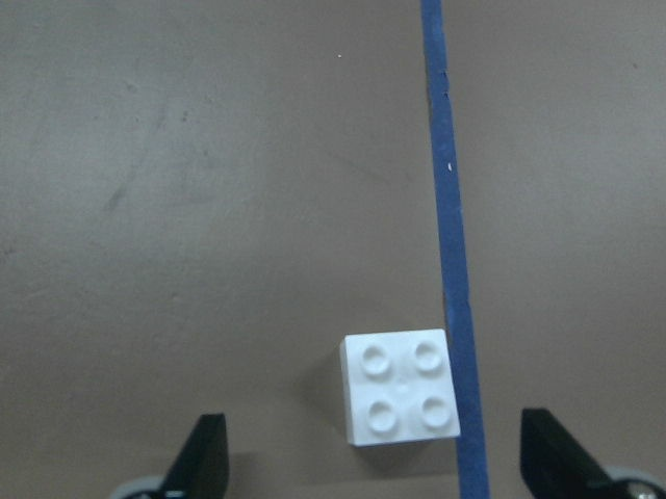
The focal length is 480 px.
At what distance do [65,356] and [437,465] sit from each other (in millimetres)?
127

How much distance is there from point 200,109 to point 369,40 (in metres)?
0.08

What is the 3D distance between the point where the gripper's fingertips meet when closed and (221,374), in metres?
0.05

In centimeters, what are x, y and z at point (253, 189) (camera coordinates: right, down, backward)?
(-3.1, -2.3, -18.4)

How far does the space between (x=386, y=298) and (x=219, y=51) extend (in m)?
0.12

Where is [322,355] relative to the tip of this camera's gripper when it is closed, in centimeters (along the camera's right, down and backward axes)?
(-1.6, -2.1, -0.6)

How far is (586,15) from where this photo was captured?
23.0 centimetres

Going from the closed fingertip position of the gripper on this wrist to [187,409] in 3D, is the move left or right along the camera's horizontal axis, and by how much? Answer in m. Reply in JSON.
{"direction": "left", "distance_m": 0.059}

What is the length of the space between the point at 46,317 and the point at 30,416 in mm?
31

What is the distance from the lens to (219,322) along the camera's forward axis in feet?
0.55

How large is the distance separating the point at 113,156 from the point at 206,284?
62 mm

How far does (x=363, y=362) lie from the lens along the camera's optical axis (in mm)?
144

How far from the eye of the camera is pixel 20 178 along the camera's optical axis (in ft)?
0.58

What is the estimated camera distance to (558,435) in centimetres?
12.7

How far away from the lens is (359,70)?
20.6cm

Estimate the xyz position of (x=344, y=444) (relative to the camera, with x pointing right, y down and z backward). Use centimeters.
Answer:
(0.3, 6.3, -15.7)

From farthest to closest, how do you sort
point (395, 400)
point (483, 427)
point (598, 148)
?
point (598, 148), point (483, 427), point (395, 400)

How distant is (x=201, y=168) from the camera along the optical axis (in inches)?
7.25

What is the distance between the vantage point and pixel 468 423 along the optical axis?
163mm

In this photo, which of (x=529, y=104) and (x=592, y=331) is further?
(x=529, y=104)

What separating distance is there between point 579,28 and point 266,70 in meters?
0.15

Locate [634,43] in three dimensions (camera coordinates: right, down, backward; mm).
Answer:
(141, -98, -227)

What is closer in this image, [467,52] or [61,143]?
[61,143]

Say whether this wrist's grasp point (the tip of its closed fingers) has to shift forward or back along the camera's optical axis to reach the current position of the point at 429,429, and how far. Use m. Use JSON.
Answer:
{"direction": "back", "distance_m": 0.019}

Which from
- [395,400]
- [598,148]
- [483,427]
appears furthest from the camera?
[598,148]

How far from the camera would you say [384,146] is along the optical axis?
0.20 meters
